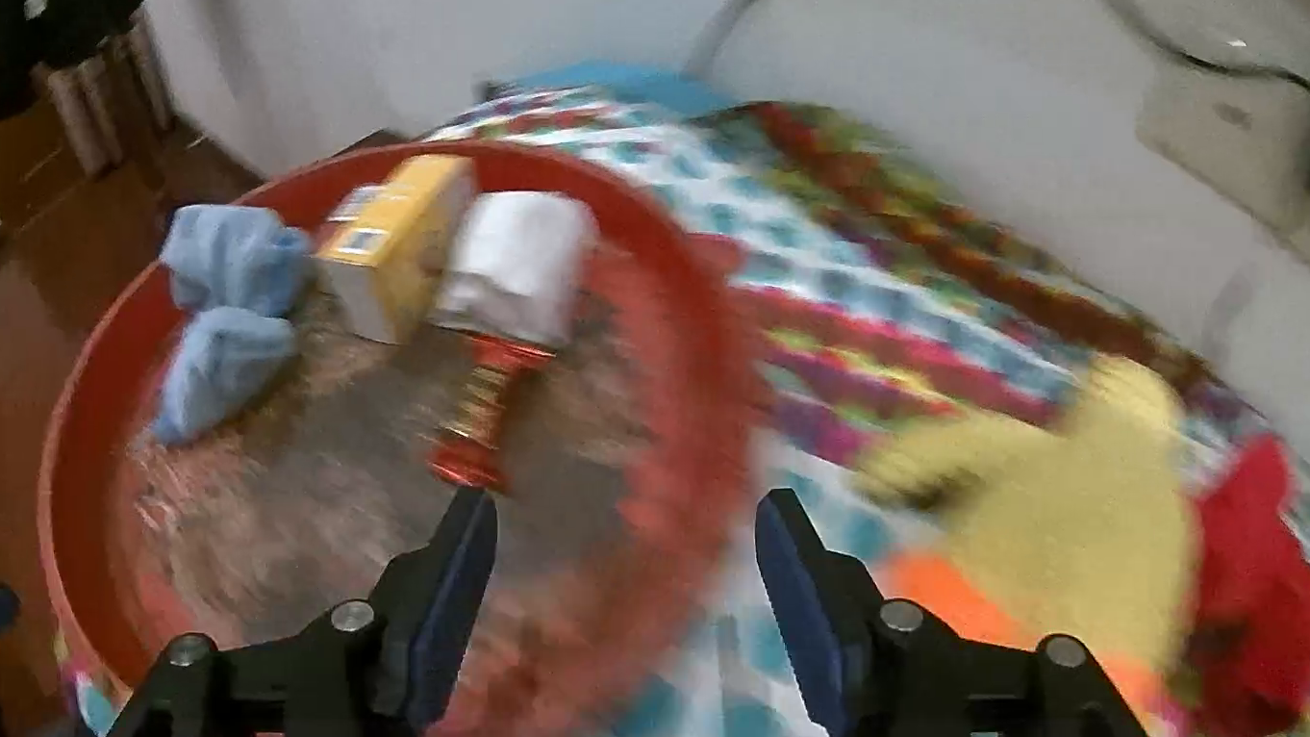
Estimate, in the real 3D scene, the distance from the red snack packet near column 488, row 404 to the white roll near column 521, row 265. Use cm. Tell me briefly. Approximately 5.8 cm.
What's the range from the camera to the red snack packet? Use cm. Tell me briefly. About 22.7 cm.
Teleop here, how wide is the white roll so I can set the jaws? Use cm. Tell me briefly. Just about 5.8 cm.
